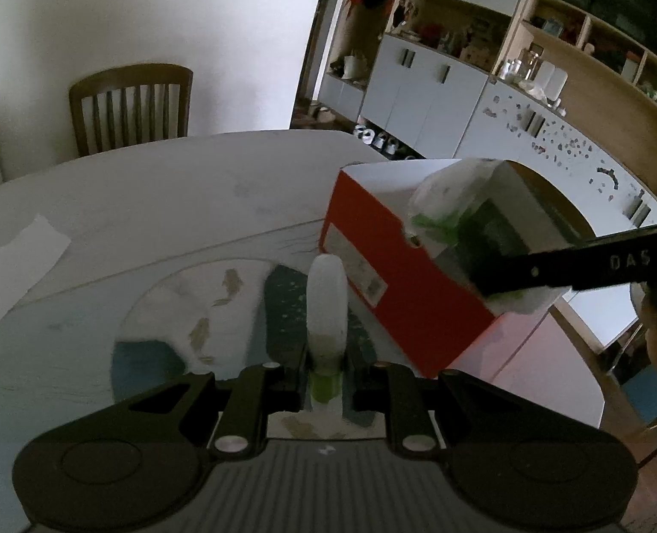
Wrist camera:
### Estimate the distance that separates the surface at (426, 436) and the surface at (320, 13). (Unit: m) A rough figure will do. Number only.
3.33

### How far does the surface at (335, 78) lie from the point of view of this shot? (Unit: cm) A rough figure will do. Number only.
263

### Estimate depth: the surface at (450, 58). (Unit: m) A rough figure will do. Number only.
1.73

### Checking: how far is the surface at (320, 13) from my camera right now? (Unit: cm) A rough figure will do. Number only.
232

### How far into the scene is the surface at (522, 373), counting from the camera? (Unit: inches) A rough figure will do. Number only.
13

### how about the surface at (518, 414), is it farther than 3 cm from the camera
yes

